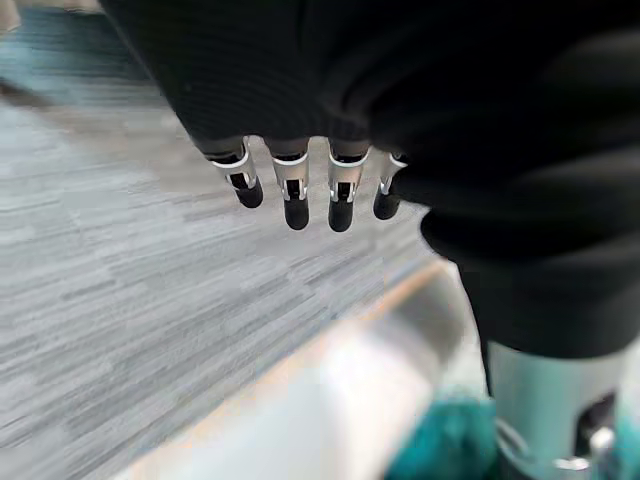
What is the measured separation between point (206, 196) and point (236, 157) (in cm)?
68.6

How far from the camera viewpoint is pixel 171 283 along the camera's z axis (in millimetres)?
575

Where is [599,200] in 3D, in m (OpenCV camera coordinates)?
(0.047, -0.010, 0.054)

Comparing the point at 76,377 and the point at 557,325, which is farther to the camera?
the point at 76,377

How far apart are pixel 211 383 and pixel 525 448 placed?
484 mm

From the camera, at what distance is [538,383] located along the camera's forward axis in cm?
8.5

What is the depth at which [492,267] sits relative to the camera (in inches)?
2.75

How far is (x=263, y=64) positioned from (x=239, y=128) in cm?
2.4

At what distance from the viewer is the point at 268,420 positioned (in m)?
0.14

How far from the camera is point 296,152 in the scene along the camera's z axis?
0.13 m

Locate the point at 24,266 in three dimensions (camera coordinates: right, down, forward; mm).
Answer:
(-474, 13, 488)

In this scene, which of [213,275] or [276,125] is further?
[213,275]

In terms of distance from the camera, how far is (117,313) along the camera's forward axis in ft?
1.65

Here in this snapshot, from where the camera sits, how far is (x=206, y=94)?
72 millimetres

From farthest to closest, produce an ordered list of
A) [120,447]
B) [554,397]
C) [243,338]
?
1. [243,338]
2. [120,447]
3. [554,397]

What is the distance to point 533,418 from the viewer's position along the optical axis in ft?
0.32

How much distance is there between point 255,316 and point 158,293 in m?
0.17

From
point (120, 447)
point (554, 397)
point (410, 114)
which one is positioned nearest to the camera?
point (410, 114)

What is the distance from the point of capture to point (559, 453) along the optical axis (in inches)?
4.04

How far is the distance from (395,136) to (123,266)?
2.031 feet

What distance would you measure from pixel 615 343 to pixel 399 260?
853 millimetres

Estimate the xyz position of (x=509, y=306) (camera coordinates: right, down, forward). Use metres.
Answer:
(0.042, 0.011, 0.072)
